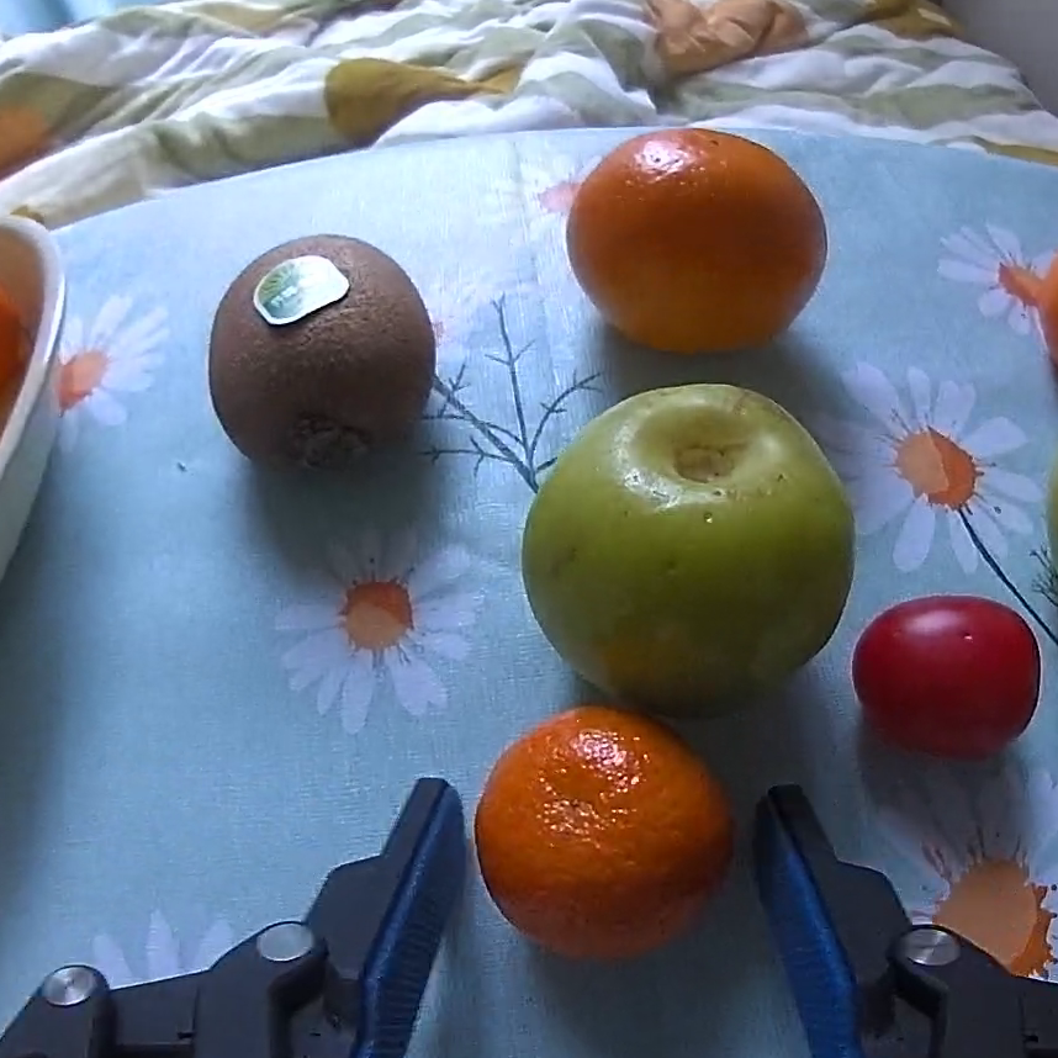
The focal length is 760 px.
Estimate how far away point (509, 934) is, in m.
0.118
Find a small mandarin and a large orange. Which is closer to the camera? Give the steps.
Small mandarin: pixel (604, 832), depth ~ 9.6 cm
Large orange: pixel (697, 237), depth ~ 14.0 cm
Compare the depths: 9.6 < 14.0
Closer: small mandarin
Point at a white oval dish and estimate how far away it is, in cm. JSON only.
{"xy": [0, 469], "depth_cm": 11.2}
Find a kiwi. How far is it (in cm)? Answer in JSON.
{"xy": [321, 352], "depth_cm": 13.0}
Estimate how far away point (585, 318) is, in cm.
18.0
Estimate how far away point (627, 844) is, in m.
0.095
